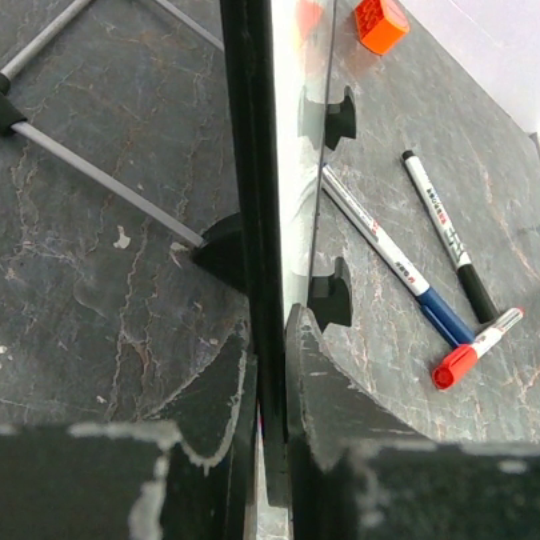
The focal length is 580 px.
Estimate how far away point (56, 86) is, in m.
0.239
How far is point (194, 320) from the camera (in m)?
0.220
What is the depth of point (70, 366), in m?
0.178
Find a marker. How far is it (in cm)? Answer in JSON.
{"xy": [486, 311], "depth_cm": 37.9}
